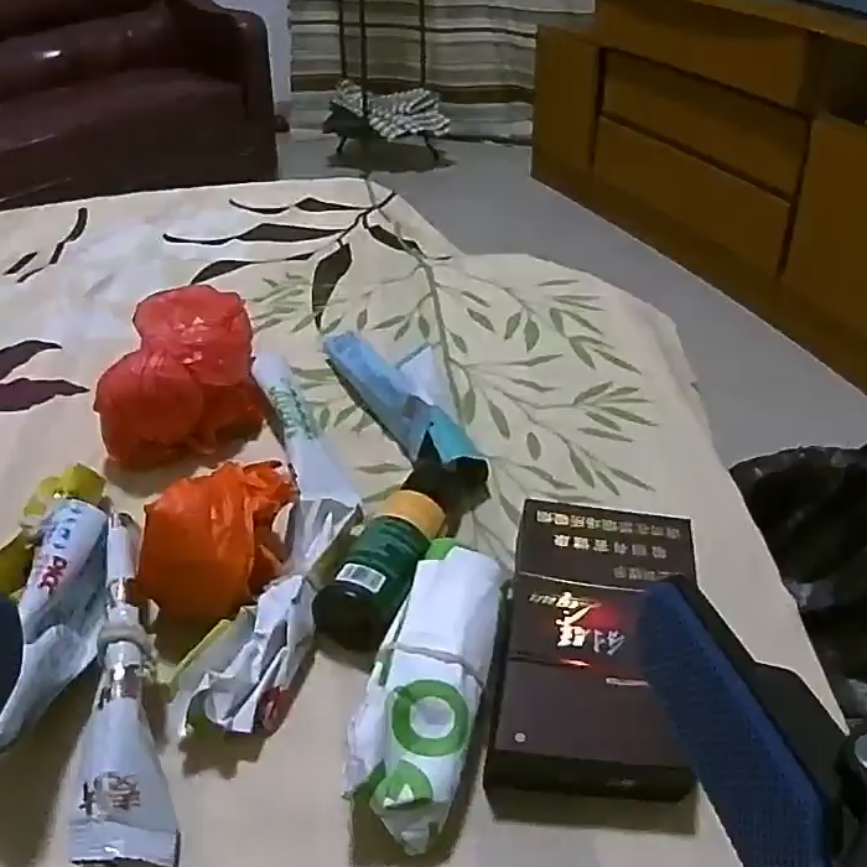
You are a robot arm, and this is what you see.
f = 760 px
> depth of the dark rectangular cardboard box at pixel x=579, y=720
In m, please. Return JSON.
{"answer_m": 0.163}
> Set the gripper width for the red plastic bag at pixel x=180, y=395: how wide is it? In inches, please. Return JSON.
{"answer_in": 2.5}
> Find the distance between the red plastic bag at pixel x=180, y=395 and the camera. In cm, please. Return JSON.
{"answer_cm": 27.6}
